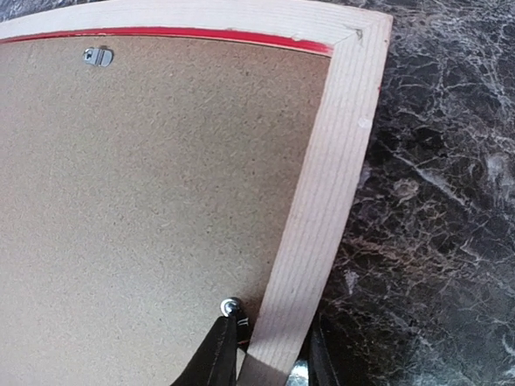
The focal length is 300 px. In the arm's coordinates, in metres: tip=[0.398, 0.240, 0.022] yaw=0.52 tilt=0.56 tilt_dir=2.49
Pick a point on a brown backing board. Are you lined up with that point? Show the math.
Brown backing board: pixel (150, 169)
Where the gripper would land: (272, 328)
Gap right in the image ≈ -0.046 m
Gap up in the image ≈ 0.056 m
Image right, in the arm's axes = (cos(yaw), sin(yaw)) = (cos(0.52), sin(0.52)) = (0.868, 0.497)
Image up, in the arm's axes = (-sin(yaw), cos(yaw)) = (-0.497, 0.868)
Move = gap right × image right + gap up × image up = -0.046 × (0.868, 0.497) + 0.056 × (-0.497, 0.868) = (-0.068, 0.026) m
Goal = tip + move = (0.398, 0.240) + (-0.068, 0.026) = (0.330, 0.266) m
Distance to move = √((-0.068)² + 0.026²) = 0.073 m
Lined up (within 0.02 m)? 0.073 ≥ 0.02, so no
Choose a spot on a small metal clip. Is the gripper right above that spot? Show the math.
Small metal clip: pixel (93, 56)
Where the gripper would land: (272, 328)
Gap right in the image ≈ -0.084 m
Gap up in the image ≈ 0.110 m
Image right, in the arm's axes = (cos(yaw), sin(yaw)) = (cos(0.52), sin(0.52)) = (0.868, 0.497)
Image up, in the arm's axes = (-sin(yaw), cos(yaw)) = (-0.497, 0.868)
Move = gap right × image right + gap up × image up = -0.084 × (0.868, 0.497) + 0.110 × (-0.497, 0.868) = (-0.128, 0.054) m
Goal = tip + move = (0.398, 0.240) + (-0.128, 0.054) = (0.270, 0.294) m
Distance to move = √((-0.128)² + 0.054²) = 0.139 m
Lined up (within 0.02 m)? 0.139 ≥ 0.02, so no
